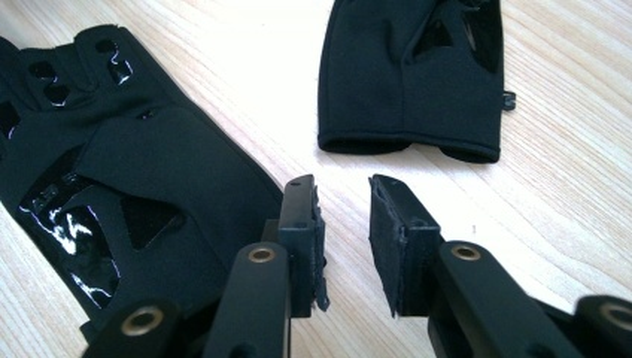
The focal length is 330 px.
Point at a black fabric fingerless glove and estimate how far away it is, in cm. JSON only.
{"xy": [412, 79], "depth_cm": 16.4}
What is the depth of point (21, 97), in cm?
15.9
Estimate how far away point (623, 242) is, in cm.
15.7
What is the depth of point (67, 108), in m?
0.160
